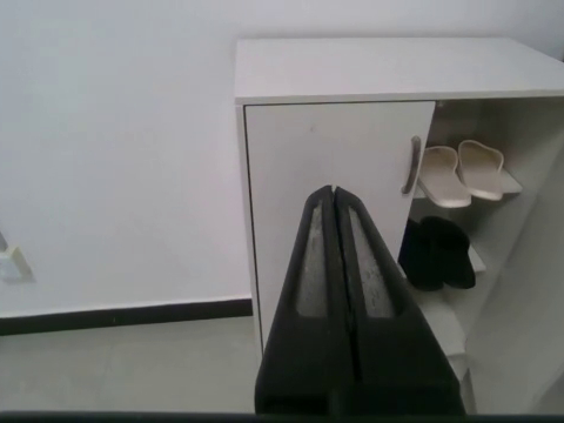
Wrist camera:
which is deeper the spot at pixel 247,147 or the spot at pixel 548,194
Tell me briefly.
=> The spot at pixel 548,194, by depth.
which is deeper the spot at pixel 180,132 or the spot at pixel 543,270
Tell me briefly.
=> The spot at pixel 180,132, by depth.
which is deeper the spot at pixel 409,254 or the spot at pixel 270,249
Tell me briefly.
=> The spot at pixel 409,254, by depth.
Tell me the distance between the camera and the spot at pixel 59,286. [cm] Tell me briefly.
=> Close to 95.5 centimeters.
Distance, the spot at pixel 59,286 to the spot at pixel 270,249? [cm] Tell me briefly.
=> Best guess: 65.8 centimeters.
